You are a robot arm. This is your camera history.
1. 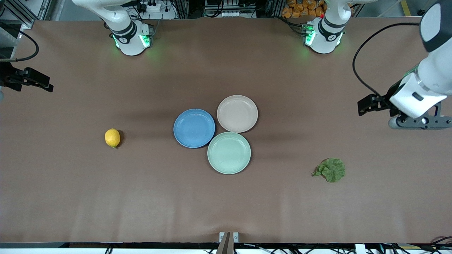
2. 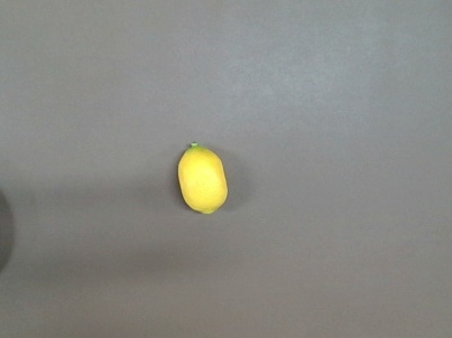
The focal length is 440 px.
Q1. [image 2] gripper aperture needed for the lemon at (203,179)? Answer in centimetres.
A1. 6.0 centimeters.

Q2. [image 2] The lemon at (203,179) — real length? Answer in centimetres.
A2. 9.5 centimeters.

